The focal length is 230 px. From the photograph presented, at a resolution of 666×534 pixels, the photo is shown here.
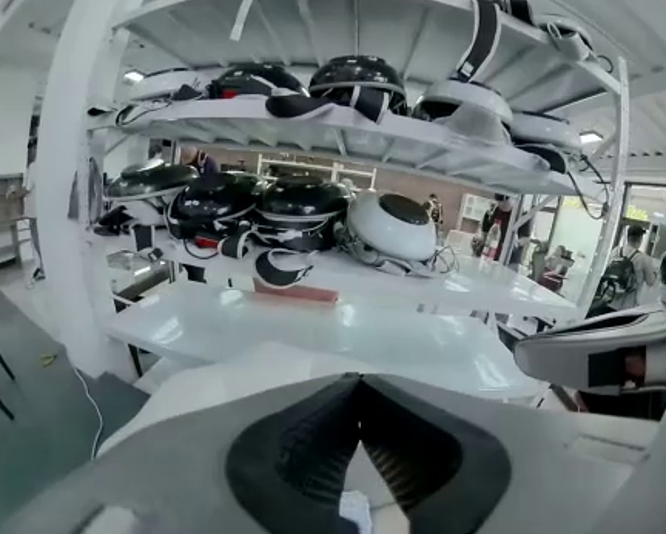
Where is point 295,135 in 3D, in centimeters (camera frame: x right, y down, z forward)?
(-14.7, -49.0, 79.9)

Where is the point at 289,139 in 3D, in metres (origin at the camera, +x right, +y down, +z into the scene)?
(-0.195, -0.541, 0.920)

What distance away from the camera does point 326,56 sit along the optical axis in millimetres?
820

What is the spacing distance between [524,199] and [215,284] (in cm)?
184.6

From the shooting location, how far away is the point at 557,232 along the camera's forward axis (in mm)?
3536

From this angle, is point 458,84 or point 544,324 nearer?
point 458,84

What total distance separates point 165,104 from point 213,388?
773 millimetres

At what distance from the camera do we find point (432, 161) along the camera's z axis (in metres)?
0.82

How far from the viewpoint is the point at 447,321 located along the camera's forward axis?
1.17m

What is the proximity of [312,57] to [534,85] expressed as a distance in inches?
37.85

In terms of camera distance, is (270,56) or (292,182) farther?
(270,56)

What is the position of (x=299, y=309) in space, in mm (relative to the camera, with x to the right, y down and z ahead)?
(-172, 219, 1195)

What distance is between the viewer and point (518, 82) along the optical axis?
609 millimetres

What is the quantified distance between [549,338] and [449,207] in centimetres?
569.1

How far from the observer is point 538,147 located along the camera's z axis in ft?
1.49

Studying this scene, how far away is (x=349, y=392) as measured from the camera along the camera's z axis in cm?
9.5

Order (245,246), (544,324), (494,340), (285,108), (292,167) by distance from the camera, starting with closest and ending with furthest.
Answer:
(285,108) → (245,246) → (494,340) → (544,324) → (292,167)

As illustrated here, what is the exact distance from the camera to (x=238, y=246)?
572 millimetres

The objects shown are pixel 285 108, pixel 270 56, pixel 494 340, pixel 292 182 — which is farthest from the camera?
pixel 494 340

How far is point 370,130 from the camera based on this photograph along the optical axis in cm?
48.7

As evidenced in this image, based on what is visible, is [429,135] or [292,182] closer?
[429,135]

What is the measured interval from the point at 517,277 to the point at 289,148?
1.22 meters

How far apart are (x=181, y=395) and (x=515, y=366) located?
3.950 ft
